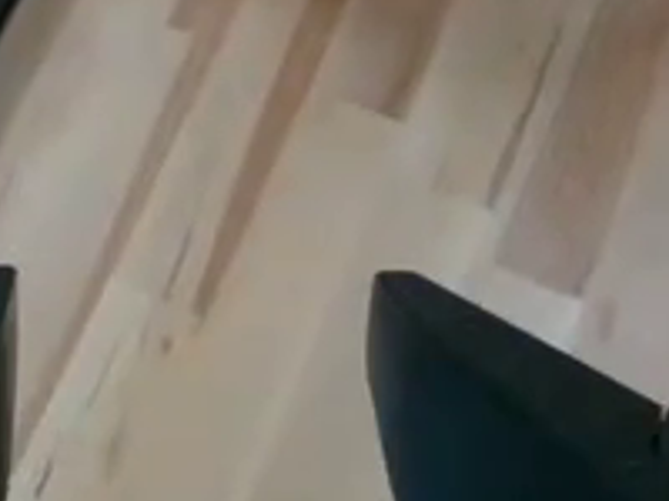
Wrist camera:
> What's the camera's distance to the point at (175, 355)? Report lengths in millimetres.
Roughly 446 mm from the viewpoint.
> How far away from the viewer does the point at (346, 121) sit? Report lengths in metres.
About 0.478 m from the camera.
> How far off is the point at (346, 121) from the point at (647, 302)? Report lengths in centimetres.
Straight line: 13.9 cm.
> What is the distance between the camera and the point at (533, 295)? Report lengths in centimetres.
Somewhere near 46.4 cm.
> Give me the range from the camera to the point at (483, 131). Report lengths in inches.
Looks like 19.0 in.
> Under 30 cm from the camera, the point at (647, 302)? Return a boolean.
False
